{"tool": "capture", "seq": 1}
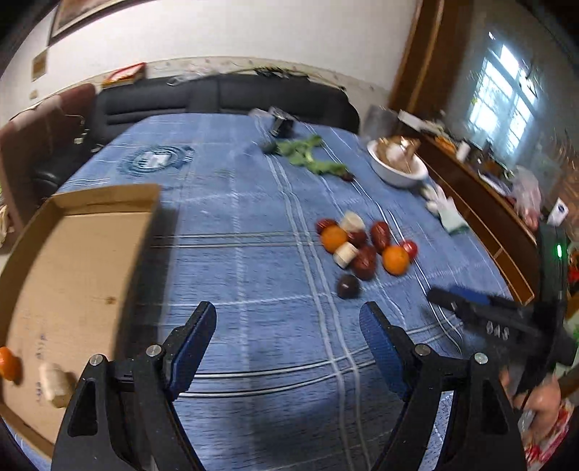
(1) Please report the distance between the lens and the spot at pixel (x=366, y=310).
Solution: 4.3 inches
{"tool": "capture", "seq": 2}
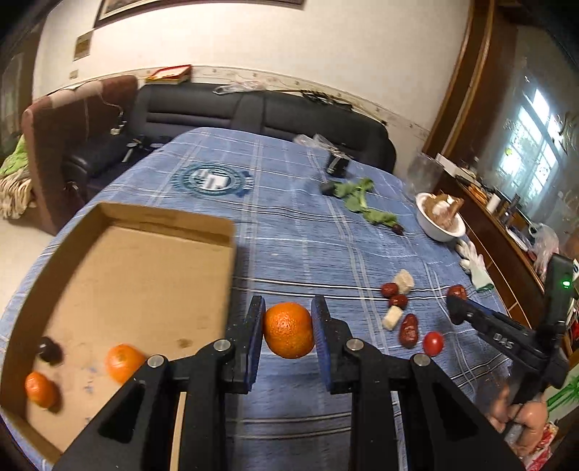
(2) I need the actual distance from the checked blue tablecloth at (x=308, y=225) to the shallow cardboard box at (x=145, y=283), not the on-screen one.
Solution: 9.7 inches
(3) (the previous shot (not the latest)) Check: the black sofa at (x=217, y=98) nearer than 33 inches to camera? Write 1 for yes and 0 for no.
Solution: 0
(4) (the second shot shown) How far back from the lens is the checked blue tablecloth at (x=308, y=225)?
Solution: 13.7 inches
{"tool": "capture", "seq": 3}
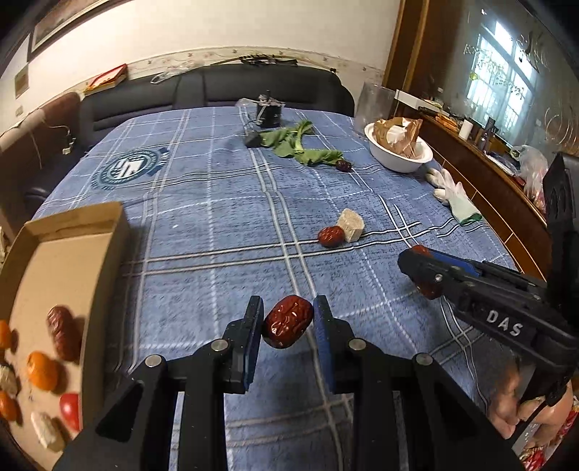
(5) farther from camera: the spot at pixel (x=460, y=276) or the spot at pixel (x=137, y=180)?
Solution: the spot at pixel (x=137, y=180)
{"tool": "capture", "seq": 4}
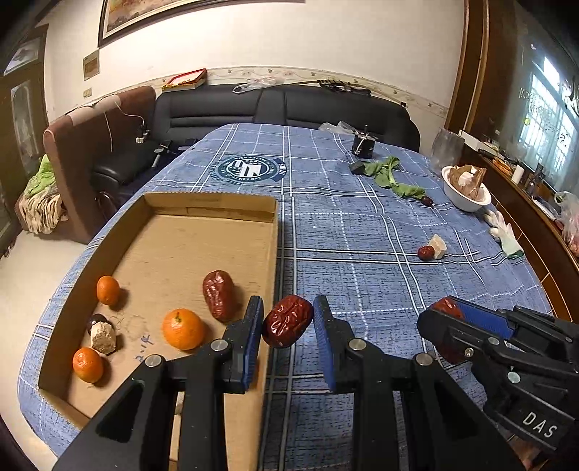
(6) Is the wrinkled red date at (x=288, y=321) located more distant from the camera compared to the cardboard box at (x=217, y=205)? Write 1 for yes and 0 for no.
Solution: 0
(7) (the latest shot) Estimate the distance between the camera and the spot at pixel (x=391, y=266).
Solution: 10.4 inches
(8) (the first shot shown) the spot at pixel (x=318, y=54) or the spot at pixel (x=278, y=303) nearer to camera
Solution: the spot at pixel (x=278, y=303)
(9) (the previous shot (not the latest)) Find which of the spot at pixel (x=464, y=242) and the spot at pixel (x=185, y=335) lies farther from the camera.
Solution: the spot at pixel (x=464, y=242)
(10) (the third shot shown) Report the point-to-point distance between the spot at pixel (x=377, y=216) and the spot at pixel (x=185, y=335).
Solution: 10.1 inches
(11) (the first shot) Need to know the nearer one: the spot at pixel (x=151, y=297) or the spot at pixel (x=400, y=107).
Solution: the spot at pixel (x=151, y=297)
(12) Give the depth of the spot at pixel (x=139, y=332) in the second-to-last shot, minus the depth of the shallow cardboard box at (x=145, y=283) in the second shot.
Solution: -2.2 inches
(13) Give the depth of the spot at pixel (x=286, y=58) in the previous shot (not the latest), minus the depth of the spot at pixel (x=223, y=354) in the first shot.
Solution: 34.9 inches
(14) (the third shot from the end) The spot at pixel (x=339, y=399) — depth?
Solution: 6.5 inches
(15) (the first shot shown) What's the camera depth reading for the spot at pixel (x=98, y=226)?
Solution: 8.0 inches
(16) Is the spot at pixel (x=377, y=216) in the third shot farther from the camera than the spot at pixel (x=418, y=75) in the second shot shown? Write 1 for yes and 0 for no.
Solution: 0
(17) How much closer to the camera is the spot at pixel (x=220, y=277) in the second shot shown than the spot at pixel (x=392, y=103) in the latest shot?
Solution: 34.6 inches
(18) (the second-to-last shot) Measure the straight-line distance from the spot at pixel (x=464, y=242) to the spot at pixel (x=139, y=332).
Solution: 16.0 inches
